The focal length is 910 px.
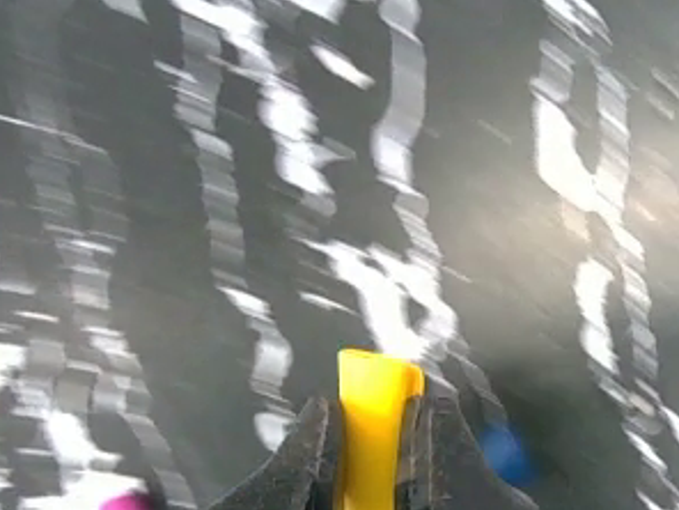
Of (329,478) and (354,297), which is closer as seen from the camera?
(329,478)

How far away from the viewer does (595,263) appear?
224 mm

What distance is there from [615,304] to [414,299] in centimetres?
5.2

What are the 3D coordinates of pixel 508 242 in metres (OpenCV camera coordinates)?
(0.044, -0.003, 0.231)

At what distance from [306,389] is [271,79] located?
8.5 cm

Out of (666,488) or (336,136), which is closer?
(666,488)

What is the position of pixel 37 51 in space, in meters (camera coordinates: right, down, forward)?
(-0.087, -0.059, 0.276)

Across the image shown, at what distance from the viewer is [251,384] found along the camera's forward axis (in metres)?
0.251

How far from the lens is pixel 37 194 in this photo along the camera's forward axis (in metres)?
0.274

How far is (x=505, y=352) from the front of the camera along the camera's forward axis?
230mm

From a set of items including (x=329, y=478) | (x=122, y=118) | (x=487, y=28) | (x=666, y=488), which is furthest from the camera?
(x=122, y=118)

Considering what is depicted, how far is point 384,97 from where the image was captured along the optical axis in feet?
0.798

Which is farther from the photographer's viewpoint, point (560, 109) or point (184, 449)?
point (184, 449)

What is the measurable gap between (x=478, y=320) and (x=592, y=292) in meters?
0.030

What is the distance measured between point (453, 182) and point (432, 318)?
0.036m

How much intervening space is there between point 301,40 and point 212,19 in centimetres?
2.7

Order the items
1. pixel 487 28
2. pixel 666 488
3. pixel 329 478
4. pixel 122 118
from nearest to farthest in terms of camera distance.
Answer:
pixel 329 478 < pixel 666 488 < pixel 487 28 < pixel 122 118

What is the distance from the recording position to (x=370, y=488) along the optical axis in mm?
132

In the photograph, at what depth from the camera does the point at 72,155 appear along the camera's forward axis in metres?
0.271

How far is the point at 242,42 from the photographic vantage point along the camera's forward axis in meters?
0.257

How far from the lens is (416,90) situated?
0.790 ft

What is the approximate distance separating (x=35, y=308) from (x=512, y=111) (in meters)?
0.148

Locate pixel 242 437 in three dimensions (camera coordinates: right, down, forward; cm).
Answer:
(-2.7, 5.1, 25.1)
